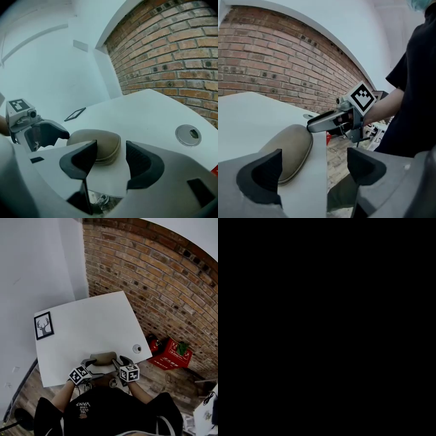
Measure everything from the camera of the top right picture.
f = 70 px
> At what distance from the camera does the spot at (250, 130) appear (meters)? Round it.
0.14 meters
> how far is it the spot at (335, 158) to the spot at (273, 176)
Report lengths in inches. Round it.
50 inches
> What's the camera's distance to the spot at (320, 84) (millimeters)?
823 millimeters
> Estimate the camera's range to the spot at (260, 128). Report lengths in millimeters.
164 millimeters
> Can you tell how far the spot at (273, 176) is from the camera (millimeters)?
51 millimeters
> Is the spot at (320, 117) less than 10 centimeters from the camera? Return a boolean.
False
